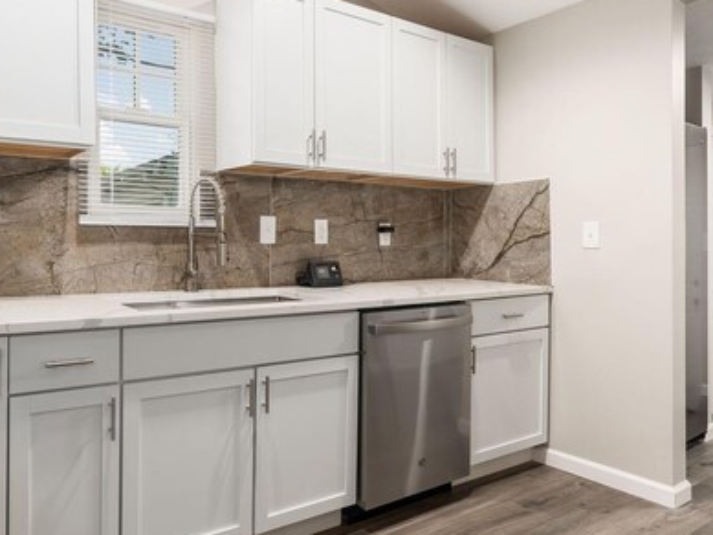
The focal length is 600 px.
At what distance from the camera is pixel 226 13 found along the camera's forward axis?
2510 millimetres

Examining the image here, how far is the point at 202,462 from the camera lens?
6.39 feet

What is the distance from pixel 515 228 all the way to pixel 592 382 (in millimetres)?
862

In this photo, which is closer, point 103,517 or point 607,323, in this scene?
point 103,517

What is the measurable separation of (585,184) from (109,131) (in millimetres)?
2213

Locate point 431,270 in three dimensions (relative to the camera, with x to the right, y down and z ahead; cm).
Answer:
(43, 1, 358)

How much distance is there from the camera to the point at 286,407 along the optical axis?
215cm

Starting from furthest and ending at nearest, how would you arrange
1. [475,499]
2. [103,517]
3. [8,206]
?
[475,499], [8,206], [103,517]

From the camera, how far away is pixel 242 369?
2.02 metres

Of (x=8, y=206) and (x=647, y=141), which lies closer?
(x=8, y=206)

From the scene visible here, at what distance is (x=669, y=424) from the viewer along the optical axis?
275 cm

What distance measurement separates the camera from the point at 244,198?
277 cm

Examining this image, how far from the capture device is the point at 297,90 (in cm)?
252

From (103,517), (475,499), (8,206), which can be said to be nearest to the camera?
(103,517)

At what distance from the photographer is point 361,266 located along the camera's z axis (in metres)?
3.24

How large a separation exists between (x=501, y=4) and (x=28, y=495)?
2.98 m

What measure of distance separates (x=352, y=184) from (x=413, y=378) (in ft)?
3.85

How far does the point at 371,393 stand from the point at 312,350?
0.32m

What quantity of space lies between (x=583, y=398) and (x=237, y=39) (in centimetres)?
234

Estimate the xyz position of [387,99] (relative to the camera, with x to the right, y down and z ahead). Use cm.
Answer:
(14, -81, 286)

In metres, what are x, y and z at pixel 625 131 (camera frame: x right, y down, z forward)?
(1.21, -0.62, 2.83)

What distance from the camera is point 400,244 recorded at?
343 cm

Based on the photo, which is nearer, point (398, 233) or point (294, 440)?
point (294, 440)
